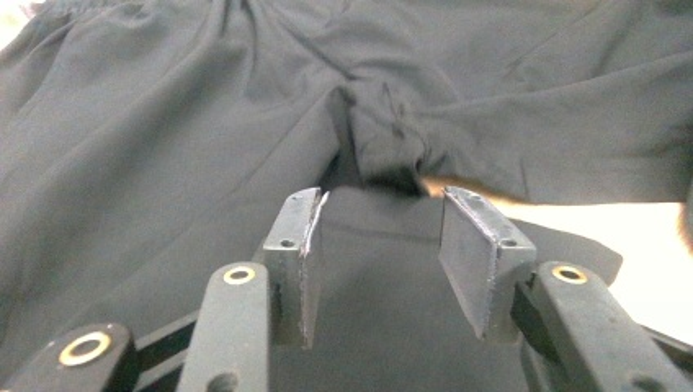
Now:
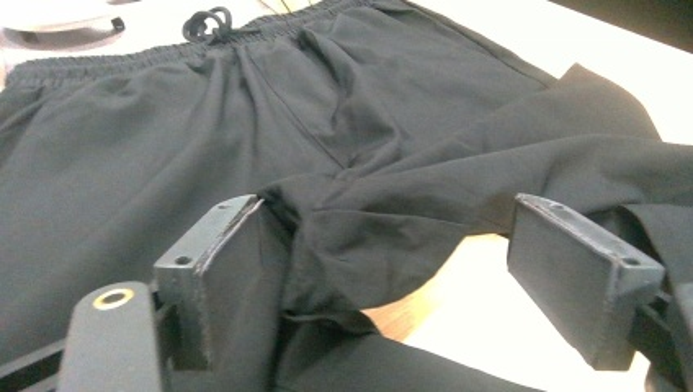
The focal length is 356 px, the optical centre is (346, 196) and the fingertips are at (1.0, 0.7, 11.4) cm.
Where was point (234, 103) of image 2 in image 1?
[236, 19]
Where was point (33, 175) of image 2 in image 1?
[69, 83]
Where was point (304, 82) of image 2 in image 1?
[301, 0]
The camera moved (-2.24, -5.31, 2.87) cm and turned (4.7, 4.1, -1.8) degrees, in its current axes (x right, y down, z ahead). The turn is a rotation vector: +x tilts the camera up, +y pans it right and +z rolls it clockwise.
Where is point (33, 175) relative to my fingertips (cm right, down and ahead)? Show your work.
In image 1: (69, 83)
Lens distortion: small
With the camera's turn undone = (69, 83) rotated by (-4.7, -4.1, 1.8) degrees = (37, 99)
Disparity in y = 99 − 175 = -76 px
Pixels from centre = 99 − 196 = -97 px
Depth = (focal length × move down − pixels from centre × move ahead) ÷ disparity = (356 × (-5.31) − (-97) × 2.87) ÷ (-76) = (-1890.36 − (-278.39)) ÷ (-76) = -1611.97 ÷ (-76) = 21.2 cm
Right of the camera ≈ -18.9 cm
Down from the camera ≈ -1.3 cm
From the fingertips = (right, down, depth) − fingertips = (-18.9, -1.3, 21.2) − (1.0, 0.7, 11.4) = (-19.9, -2.0, 9.8) cm
Between the fingers? no
